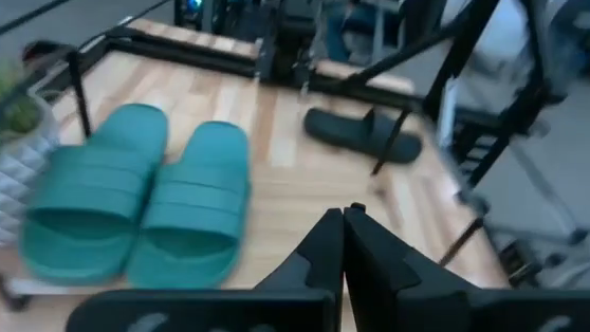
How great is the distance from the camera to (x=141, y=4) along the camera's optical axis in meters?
3.128

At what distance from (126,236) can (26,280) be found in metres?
0.089

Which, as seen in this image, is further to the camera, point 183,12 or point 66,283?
point 183,12

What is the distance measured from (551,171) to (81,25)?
3653 mm

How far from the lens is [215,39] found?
2.857 ft

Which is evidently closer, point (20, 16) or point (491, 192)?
point (491, 192)

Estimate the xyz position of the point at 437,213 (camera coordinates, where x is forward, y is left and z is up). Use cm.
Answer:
(56.8, -24.0, -7.9)

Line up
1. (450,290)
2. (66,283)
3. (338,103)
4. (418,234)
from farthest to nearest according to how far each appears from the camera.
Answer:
(338,103) → (418,234) → (66,283) → (450,290)

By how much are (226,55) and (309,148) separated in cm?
34.2

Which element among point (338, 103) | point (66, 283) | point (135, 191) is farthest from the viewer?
point (338, 103)

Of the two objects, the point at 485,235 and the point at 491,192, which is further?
the point at 491,192

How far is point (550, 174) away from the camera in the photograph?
241.2cm

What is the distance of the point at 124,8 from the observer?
9.747ft

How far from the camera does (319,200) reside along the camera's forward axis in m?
0.469

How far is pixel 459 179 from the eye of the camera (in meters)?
0.648

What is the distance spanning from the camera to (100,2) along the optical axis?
2970 mm

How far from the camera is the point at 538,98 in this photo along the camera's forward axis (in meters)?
0.772

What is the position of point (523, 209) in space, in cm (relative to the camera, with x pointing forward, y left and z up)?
(203.8, -141.0, -27.0)

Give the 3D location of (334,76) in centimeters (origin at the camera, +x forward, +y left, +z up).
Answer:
(82.8, -9.7, 21.8)

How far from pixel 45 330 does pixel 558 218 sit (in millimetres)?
2551

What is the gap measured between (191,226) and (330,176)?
249 millimetres

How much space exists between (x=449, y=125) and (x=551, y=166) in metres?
2.380

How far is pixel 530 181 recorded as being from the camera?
2302mm
